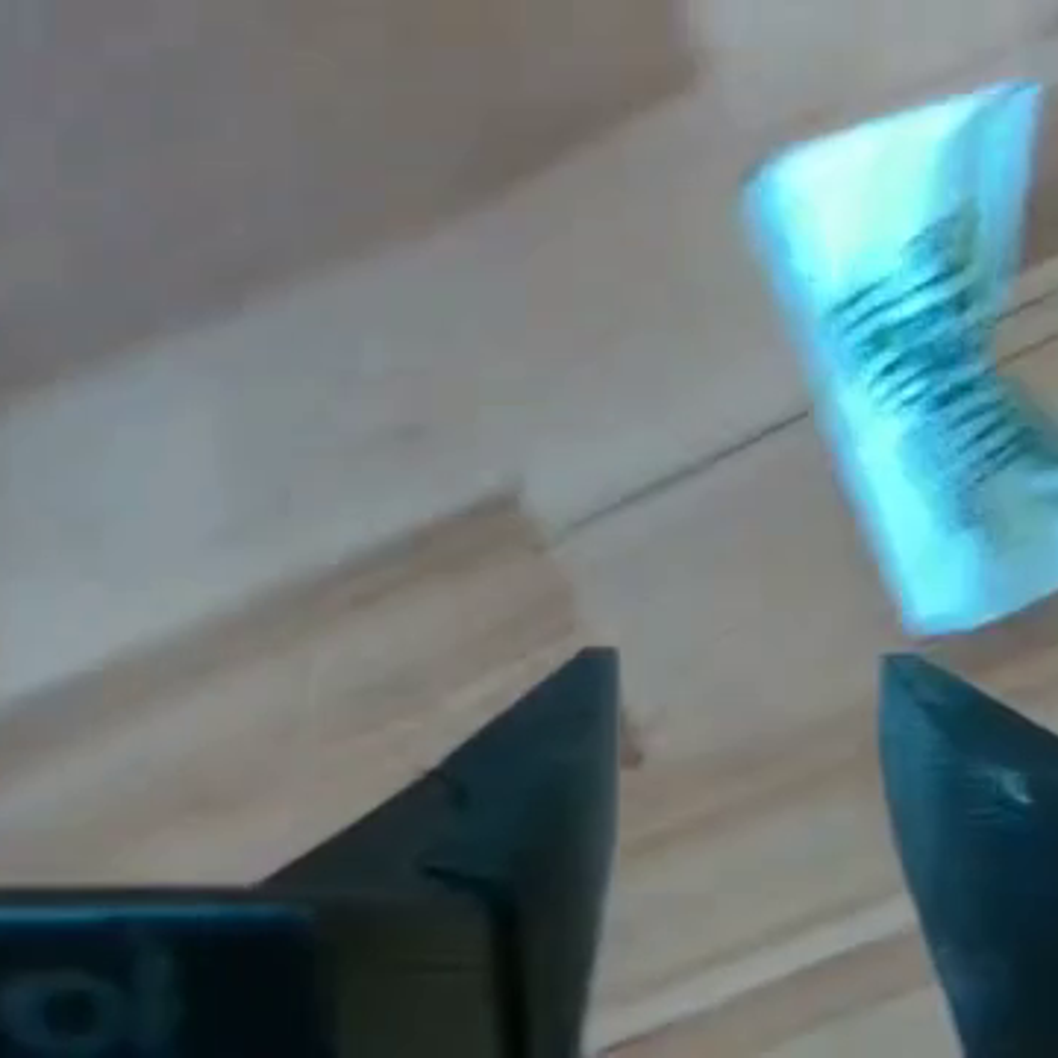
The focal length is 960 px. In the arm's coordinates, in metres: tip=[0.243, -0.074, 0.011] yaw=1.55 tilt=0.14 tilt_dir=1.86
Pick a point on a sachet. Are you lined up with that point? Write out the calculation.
Sachet: at (953, 357)
Spot straight below the gripper: (732, 638)
Offset right in the image ~ 0.027 m
Offset up in the image ~ 0.038 m
Image right, in the arm's axes = (cos(yaw), sin(yaw)) = (cos(1.55), sin(1.55)) = (0.021, 1.000)
Image up, in the arm's axes = (-sin(yaw), cos(yaw)) = (-1.000, 0.021)
Move = offset right * image right + offset up * image up = 0.027 * (0.021, 1.000) + 0.038 * (-1.000, 0.021) = (-0.037, 0.028) m
Target = tip + move = (0.243, -0.074) + (-0.037, 0.028) = (0.206, -0.046) m
Distance to move = sqrt((-0.037)**2 + 0.028**2) = 0.046 m
Lined up (within 0.02 m)? 0.046 >= 0.02, so no
